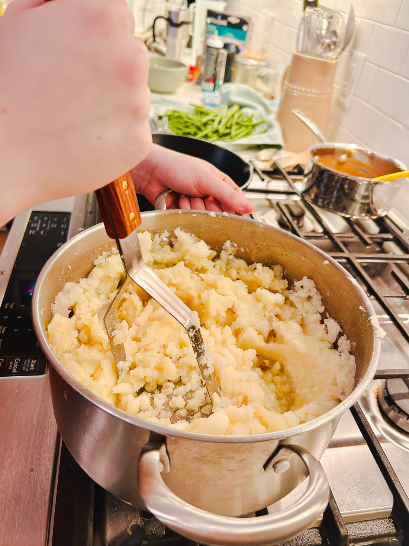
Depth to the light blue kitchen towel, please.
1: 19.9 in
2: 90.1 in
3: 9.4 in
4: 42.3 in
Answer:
4
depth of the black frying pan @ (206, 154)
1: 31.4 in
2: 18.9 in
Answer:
1
